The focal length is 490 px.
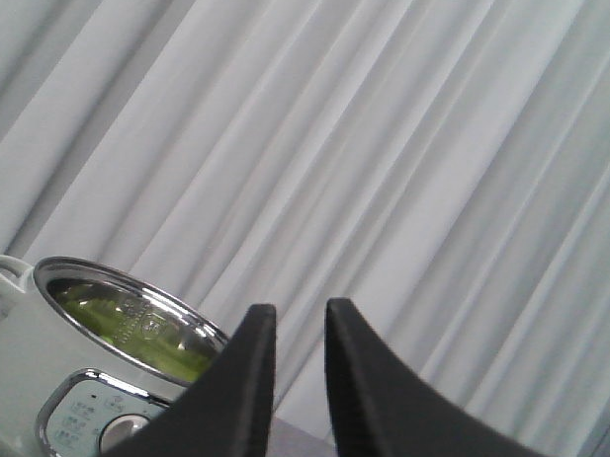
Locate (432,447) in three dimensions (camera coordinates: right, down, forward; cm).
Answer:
(1.6, 2.7, 6.3)

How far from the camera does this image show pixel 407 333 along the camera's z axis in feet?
3.005

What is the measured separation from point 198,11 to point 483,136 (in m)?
0.531

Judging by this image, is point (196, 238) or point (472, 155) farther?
point (472, 155)

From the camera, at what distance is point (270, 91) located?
2.580 feet

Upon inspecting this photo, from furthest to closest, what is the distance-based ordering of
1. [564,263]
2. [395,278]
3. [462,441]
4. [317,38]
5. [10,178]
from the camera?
[564,263] → [395,278] → [317,38] → [10,178] → [462,441]

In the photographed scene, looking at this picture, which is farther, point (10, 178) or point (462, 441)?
point (10, 178)

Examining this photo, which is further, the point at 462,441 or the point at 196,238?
the point at 196,238

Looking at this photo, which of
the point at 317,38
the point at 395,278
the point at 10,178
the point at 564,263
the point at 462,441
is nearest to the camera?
the point at 462,441

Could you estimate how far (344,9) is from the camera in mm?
799

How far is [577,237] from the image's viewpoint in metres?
0.953

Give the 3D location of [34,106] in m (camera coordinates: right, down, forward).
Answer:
(-0.401, -0.182, 0.718)

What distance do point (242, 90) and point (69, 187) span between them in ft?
1.009

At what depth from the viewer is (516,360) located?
0.981 m

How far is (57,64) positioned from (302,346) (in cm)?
60.0

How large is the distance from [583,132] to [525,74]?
169mm

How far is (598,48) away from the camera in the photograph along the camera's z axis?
913mm

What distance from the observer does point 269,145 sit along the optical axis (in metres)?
0.824

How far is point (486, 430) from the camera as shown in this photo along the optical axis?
0.223 ft

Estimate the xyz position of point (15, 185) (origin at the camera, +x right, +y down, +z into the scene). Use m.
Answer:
(-0.432, -0.065, 0.727)

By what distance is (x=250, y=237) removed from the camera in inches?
31.65

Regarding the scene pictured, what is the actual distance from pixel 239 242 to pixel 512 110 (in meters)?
0.539

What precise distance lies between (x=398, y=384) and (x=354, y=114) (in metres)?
0.777
